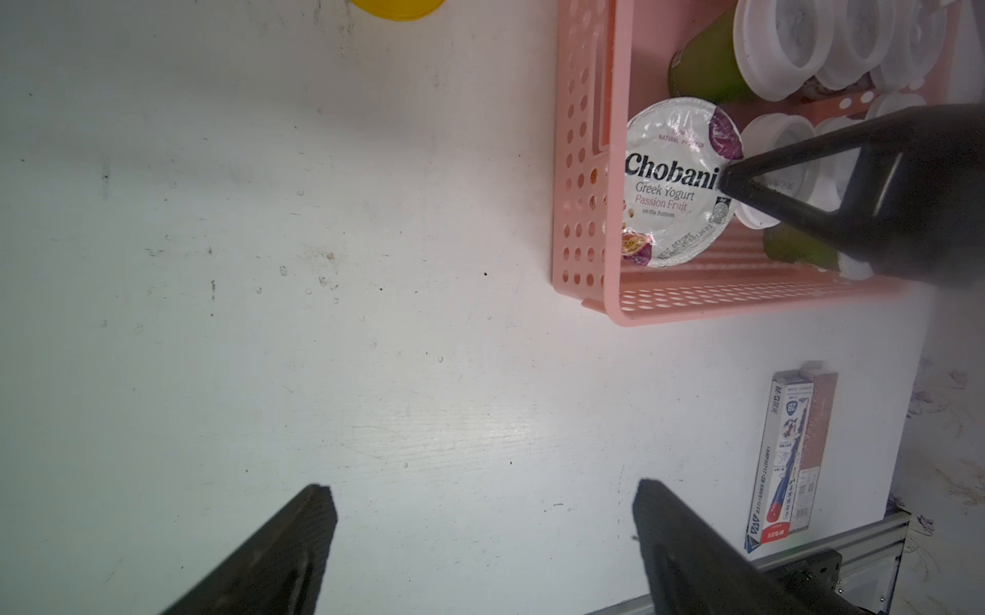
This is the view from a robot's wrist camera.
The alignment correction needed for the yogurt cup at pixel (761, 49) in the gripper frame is 17 centimeters right and 12 centimeters up.
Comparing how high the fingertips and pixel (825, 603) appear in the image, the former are higher.
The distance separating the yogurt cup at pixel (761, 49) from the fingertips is 28 centimeters.
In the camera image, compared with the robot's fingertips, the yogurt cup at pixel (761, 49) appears higher.
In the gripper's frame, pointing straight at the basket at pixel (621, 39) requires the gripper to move up.
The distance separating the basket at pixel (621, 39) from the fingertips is 21 centimeters.
